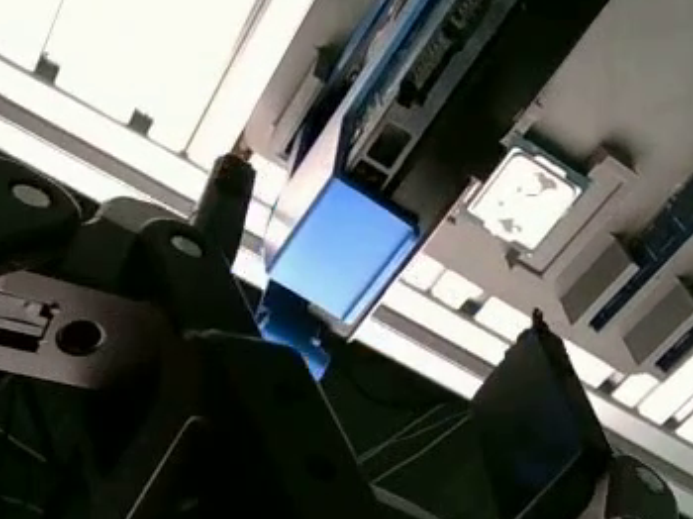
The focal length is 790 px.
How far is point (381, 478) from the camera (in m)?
1.529
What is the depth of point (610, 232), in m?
0.315
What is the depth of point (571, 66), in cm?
28.2
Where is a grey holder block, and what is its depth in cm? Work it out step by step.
Pixel: (594, 286)
Endpoints: (564, 309), (625, 252)
Size in pixels = √((625 - 564)² + (309 - 252)²) = 83 px
Actual size ≈ 3.3 cm
Distance from the camera = focal length · actual size / size in pixels = 790 · 3.3 / 83 = 31.4 cm
